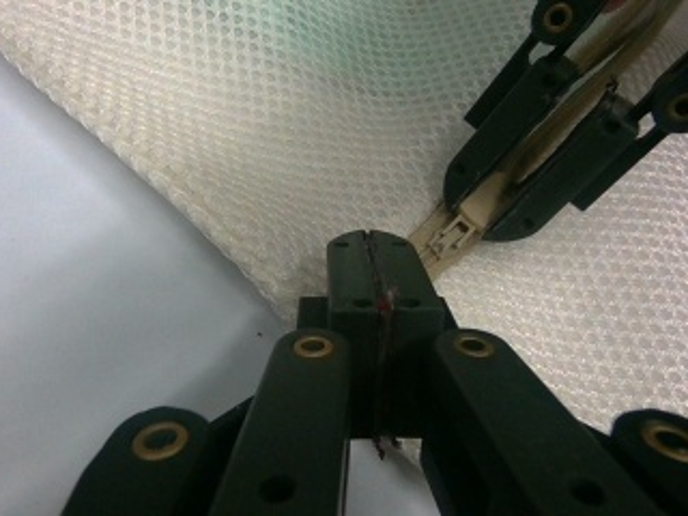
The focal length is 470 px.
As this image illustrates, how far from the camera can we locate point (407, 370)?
0.077 meters

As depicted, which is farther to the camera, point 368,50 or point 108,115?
point 368,50

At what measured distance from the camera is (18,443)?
87 mm

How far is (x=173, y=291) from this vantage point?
10.8 cm

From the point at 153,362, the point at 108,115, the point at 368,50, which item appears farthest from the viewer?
the point at 368,50

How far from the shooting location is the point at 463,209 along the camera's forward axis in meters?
0.125

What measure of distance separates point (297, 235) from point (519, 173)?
6.0cm

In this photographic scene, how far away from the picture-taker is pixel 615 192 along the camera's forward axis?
5.69 inches

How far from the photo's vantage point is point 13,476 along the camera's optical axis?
0.085 metres

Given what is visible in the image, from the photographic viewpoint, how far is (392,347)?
77 mm

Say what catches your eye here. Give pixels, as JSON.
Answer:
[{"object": "mesh bag", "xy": [319, 119]}]

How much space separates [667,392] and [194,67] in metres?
0.153

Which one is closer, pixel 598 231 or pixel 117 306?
pixel 117 306

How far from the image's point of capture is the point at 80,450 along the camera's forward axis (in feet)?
0.292

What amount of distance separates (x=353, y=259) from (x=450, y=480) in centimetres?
4.2

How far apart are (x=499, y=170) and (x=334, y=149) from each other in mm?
46

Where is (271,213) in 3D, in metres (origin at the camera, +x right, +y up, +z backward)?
(-0.019, 0.012, -0.121)

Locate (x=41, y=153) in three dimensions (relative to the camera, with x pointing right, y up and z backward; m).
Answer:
(-0.078, 0.027, -0.116)
